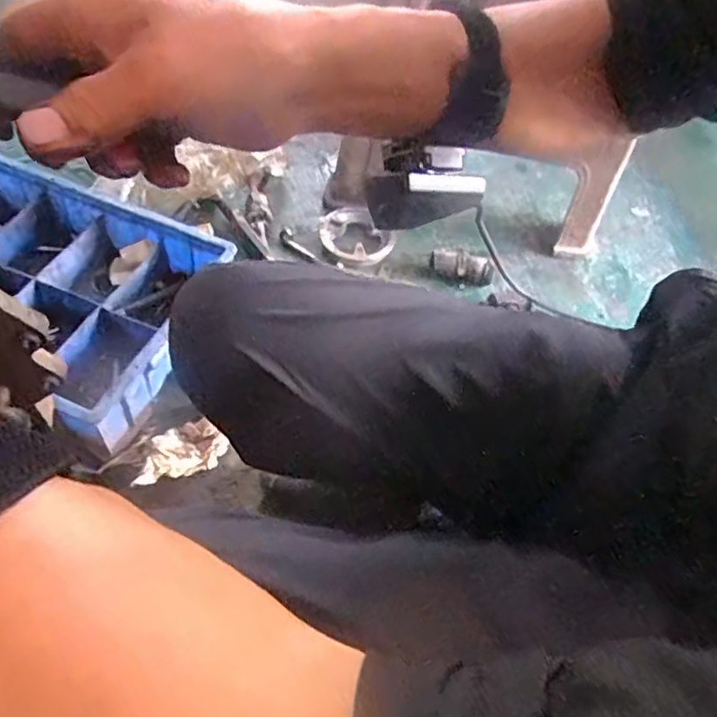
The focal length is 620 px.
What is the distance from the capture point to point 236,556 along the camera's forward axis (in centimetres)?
33.4

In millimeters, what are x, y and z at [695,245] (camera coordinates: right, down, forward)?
(582, -194, 1106)

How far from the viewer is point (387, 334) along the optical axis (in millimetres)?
398

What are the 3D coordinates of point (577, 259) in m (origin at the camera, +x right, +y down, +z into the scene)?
(0.355, -0.159, 1.032)

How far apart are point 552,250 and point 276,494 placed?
812mm

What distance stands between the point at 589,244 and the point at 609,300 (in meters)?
0.103

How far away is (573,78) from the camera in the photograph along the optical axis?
347mm

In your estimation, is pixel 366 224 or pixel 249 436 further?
pixel 366 224

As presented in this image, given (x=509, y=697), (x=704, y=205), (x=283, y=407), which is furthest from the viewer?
(x=704, y=205)

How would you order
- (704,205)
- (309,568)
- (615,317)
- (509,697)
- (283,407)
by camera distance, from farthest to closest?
(704,205) > (615,317) > (283,407) > (309,568) > (509,697)

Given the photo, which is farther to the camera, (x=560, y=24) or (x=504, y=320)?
(x=504, y=320)

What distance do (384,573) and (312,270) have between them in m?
0.190

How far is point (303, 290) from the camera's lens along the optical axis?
388 mm

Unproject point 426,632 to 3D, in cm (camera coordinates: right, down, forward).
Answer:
(3.4, 13.7, 30.7)

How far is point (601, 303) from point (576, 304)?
0.141 ft

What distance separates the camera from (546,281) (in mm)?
1011

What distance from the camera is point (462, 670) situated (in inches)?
11.31

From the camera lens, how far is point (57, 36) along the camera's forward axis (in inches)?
9.70

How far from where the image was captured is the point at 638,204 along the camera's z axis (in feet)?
3.674

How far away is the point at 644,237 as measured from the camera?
1095 millimetres

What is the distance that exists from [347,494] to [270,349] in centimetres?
9.7

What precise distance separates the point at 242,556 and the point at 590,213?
0.872 meters

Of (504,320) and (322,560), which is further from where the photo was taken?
(504,320)
